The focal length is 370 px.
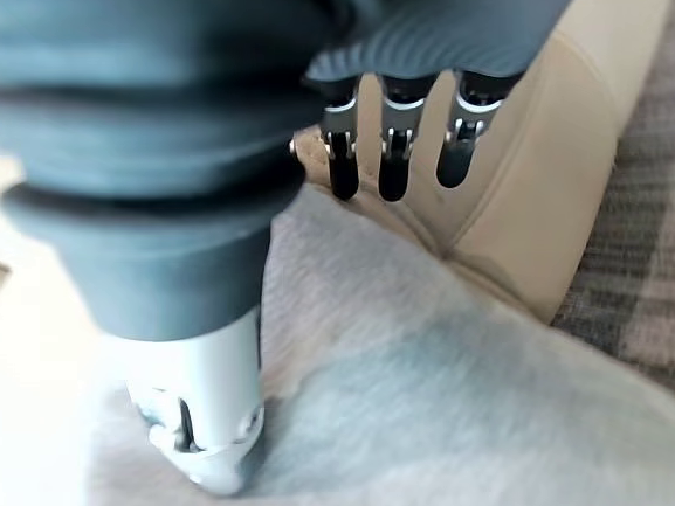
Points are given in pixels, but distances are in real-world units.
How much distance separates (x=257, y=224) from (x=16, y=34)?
0.128 feet

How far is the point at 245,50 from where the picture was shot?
51mm

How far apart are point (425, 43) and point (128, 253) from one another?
2.70 inches

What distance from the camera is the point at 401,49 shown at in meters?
0.08

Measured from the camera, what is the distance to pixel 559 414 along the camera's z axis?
110mm

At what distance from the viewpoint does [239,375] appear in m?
0.08

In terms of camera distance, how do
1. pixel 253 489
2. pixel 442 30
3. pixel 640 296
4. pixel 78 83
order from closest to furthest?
pixel 78 83
pixel 442 30
pixel 253 489
pixel 640 296

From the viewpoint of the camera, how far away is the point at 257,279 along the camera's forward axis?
0.07 metres

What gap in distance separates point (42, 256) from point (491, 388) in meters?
0.19

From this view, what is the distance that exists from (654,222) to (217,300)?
42.6 centimetres

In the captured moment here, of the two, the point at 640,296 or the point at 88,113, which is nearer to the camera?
the point at 88,113

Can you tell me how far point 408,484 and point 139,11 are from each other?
11.8 centimetres

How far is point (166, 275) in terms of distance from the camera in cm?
6.1

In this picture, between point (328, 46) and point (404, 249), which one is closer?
point (328, 46)

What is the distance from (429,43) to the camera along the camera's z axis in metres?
0.08

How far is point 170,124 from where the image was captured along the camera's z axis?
0.161ft

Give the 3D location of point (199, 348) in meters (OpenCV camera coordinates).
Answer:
(-0.028, 0.019, 0.072)

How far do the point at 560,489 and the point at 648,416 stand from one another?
40 mm

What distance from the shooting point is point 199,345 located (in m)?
0.07

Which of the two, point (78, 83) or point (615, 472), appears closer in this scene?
point (78, 83)

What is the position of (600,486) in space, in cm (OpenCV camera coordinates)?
(7.2, 6.4, 10.0)

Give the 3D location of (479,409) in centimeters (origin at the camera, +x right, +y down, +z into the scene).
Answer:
(4.2, 4.7, 10.9)

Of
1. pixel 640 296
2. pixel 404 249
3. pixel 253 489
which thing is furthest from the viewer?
pixel 640 296
